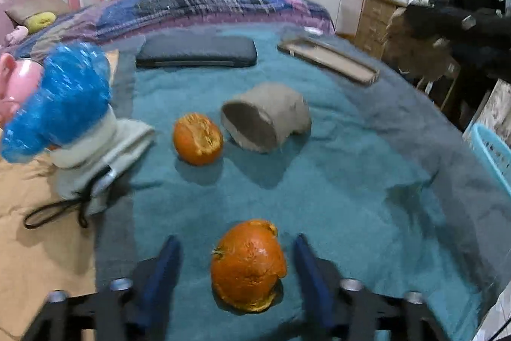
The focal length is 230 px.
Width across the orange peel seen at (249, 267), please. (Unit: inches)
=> About 1.3 in.
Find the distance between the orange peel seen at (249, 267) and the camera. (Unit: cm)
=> I'd estimate 9.0 cm.
